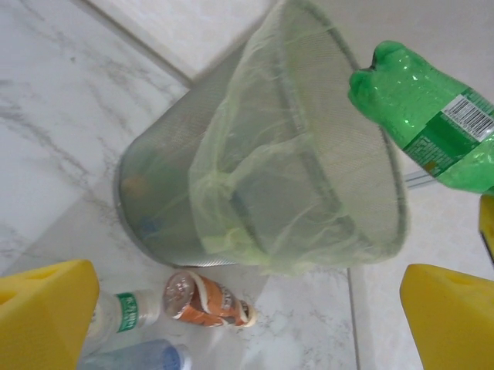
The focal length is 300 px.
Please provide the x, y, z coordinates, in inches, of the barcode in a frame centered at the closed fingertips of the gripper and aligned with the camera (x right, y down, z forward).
[5.7, -3.1, 4.2]
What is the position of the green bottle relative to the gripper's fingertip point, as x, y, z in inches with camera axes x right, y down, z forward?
[5.2, -3.0, 4.5]
